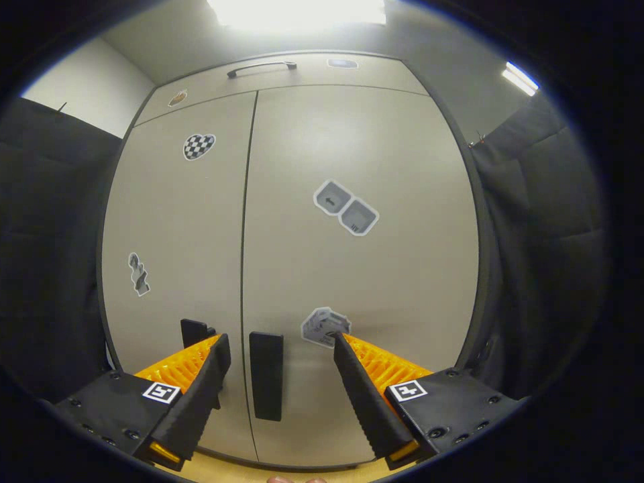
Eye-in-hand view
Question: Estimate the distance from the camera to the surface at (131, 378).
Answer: approximately 4.5 cm

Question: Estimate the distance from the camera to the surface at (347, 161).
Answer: approximately 20.4 cm

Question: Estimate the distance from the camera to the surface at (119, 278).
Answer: approximately 19.2 cm

